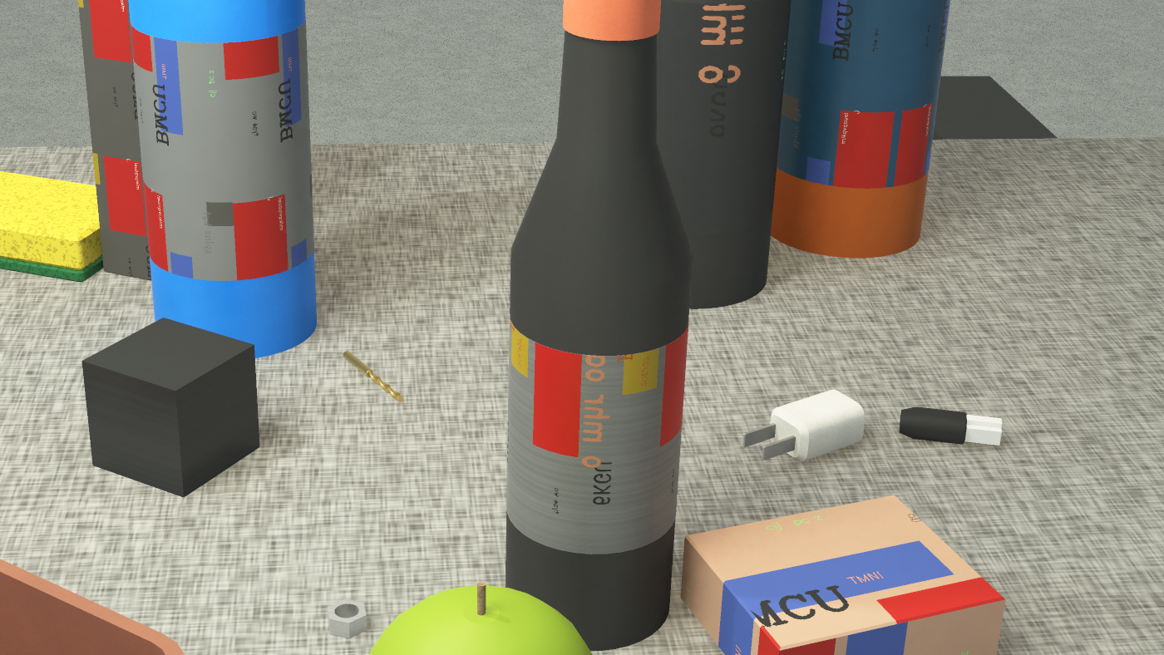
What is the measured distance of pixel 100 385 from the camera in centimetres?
67.9

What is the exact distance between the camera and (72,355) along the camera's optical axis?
0.79 metres

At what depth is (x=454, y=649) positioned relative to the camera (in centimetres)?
48.7

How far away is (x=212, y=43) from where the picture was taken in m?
0.72

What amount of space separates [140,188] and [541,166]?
0.893ft

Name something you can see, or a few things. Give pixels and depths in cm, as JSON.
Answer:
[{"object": "bottle", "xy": [599, 343], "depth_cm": 54.6}, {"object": "plug", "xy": [949, 426], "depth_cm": 73.4}]

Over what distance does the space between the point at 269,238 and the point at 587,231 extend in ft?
0.90

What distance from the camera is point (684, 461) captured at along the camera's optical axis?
71.9 cm

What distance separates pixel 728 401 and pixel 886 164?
202 mm

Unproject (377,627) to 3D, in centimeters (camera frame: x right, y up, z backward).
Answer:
(-7.2, -10.6, -60.6)

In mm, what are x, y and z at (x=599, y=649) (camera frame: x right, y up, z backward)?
(6, -112, -598)

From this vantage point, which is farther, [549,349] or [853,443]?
[853,443]

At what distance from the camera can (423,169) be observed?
1022 mm

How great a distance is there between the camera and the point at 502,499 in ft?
2.25

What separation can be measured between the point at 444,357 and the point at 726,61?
0.19m

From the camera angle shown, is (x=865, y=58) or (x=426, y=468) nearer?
(x=426, y=468)

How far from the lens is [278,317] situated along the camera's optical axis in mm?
790
